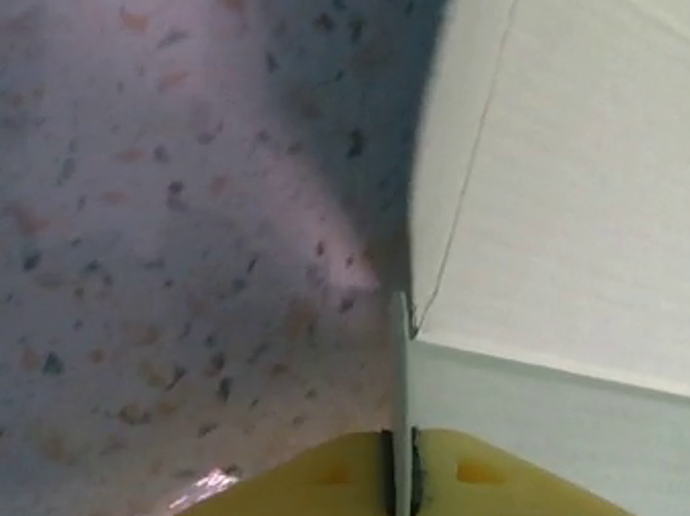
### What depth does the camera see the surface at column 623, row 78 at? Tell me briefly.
I'd say 0.120 m.

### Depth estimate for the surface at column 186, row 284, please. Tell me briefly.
The camera is 0.096 m from the surface at column 186, row 284.

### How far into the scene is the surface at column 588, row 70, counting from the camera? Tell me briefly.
About 0.116 m from the camera.

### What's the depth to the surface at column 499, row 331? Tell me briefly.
Roughly 0.119 m.

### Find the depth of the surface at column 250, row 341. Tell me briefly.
Looks like 0.102 m.

